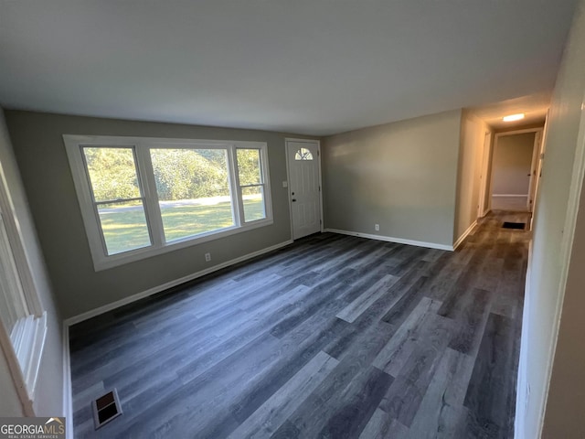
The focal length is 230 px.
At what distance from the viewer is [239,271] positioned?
362 centimetres

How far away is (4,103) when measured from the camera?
6.57 ft

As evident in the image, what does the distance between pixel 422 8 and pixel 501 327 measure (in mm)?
2499

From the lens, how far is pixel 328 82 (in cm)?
206

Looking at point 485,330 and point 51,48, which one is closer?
point 51,48

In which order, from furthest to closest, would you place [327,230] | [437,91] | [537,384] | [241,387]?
[327,230], [437,91], [241,387], [537,384]

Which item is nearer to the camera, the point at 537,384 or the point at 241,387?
the point at 537,384

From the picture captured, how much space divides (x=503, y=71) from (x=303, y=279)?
2.96 m

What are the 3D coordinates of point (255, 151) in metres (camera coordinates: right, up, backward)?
(-0.67, 1.23, -4.20)

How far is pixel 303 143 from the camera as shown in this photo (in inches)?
195

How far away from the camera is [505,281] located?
280cm

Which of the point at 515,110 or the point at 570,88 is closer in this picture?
the point at 570,88

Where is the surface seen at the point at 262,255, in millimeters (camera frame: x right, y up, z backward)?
(-544, -661, -4246)

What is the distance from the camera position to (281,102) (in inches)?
102

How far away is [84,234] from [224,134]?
225 cm

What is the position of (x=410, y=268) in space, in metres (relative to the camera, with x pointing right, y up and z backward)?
(1.68, -0.69, -3.28)

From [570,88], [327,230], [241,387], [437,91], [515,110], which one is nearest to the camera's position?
[570,88]

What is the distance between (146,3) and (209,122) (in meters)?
2.37

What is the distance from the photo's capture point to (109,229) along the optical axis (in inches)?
110

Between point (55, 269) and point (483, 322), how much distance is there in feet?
14.2

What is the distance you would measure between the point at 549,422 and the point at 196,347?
221 centimetres

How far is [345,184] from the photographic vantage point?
16.6 ft

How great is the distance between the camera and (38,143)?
91.4 inches
